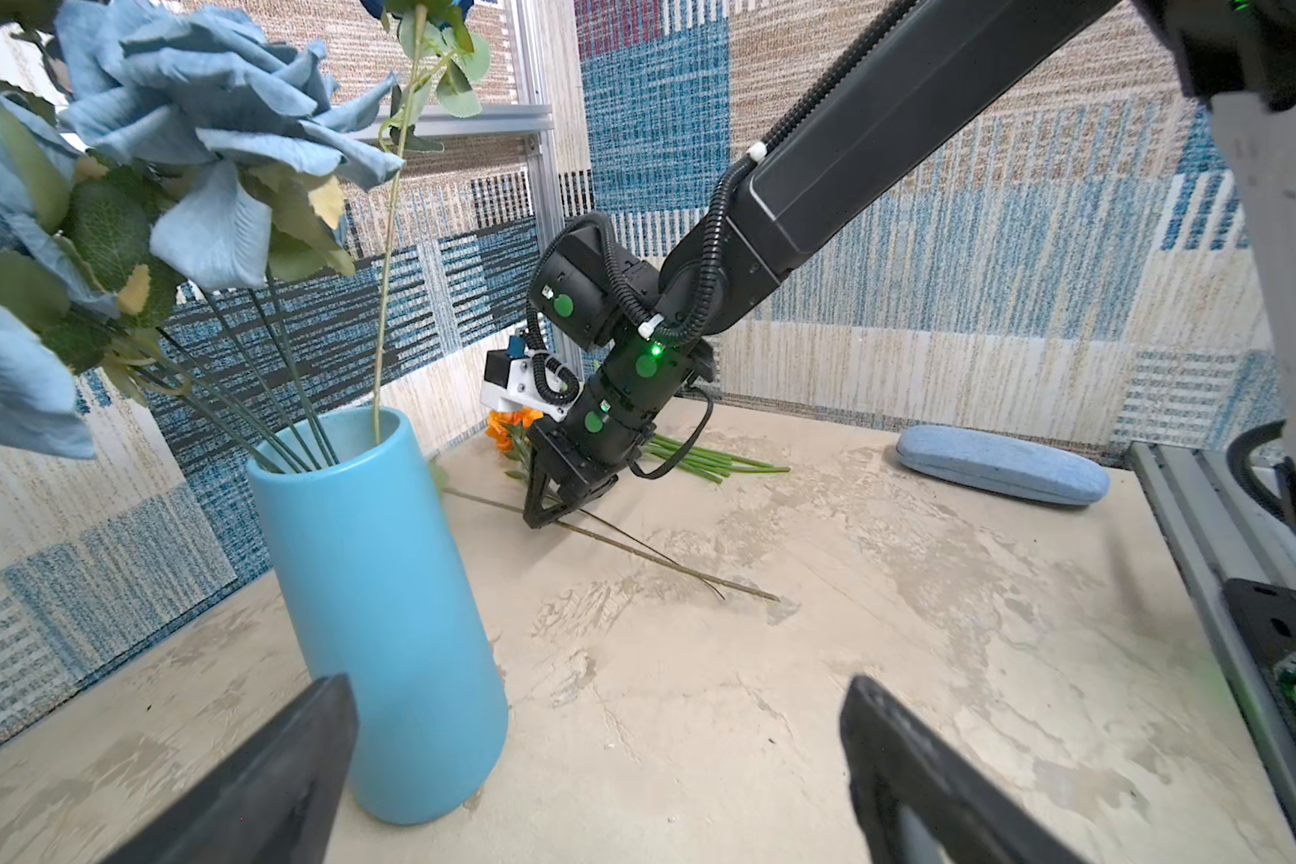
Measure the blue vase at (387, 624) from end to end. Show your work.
True size ≈ 21.9 cm
Opposite edges: (320, 426), (451, 810)
Apparent size = √((451 − 320)² + (810 − 426)²) = 406 px
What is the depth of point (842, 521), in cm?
47.5
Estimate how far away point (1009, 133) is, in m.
0.485
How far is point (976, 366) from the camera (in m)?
0.579
